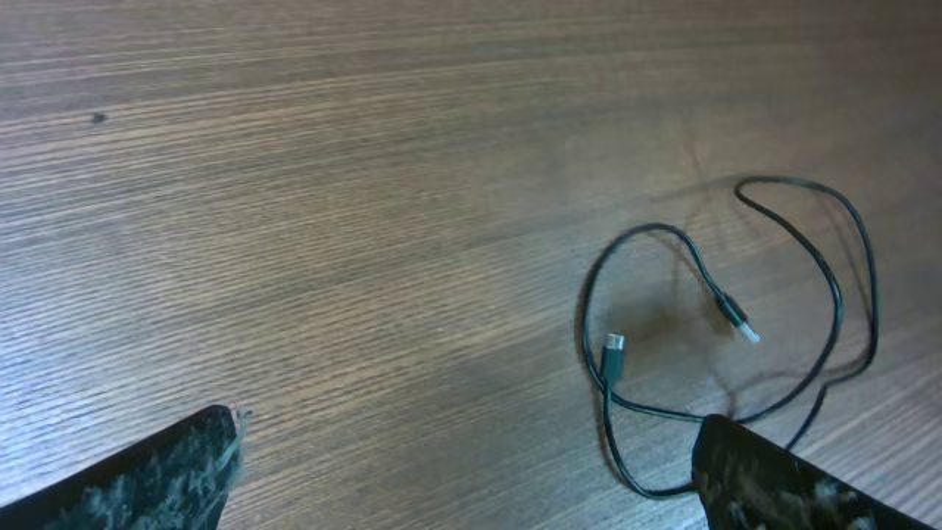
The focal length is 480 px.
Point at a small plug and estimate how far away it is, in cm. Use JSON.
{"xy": [730, 309], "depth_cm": 28.0}
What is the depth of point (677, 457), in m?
0.25
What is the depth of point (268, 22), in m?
0.23
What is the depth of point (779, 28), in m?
0.35
